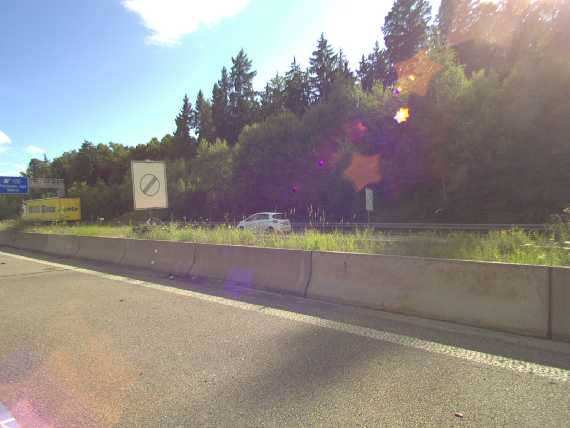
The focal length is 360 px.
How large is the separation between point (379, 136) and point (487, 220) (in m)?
9.01

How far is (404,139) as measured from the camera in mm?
25862

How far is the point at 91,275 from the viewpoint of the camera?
9.10m

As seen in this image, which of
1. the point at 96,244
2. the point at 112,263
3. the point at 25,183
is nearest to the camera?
the point at 112,263

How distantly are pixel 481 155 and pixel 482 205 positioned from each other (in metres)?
3.29

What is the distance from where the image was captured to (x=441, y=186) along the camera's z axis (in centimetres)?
2638

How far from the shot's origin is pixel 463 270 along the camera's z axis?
16.9 ft

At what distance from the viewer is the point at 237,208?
127 ft

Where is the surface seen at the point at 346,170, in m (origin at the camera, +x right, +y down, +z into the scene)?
(4.74, -3.25, 27.82)

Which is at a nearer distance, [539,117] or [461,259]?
[461,259]

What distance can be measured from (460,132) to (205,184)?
1055 inches

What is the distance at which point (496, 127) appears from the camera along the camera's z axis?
22.9 metres

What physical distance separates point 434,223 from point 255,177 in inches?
630

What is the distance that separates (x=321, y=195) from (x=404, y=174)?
7513 mm

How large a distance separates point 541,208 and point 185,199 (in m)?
33.3

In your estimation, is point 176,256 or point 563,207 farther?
point 563,207

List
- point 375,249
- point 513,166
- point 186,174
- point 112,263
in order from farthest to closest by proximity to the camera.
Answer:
point 186,174 → point 513,166 → point 112,263 → point 375,249

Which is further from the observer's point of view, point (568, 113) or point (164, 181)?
point (568, 113)

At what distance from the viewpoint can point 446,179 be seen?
2439 cm

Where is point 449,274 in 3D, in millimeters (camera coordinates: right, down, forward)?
(2345, 837, 5269)

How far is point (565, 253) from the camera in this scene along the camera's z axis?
17.1 ft

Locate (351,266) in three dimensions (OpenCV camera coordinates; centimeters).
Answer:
(113, 86, 616)

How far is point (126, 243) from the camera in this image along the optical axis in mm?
11120
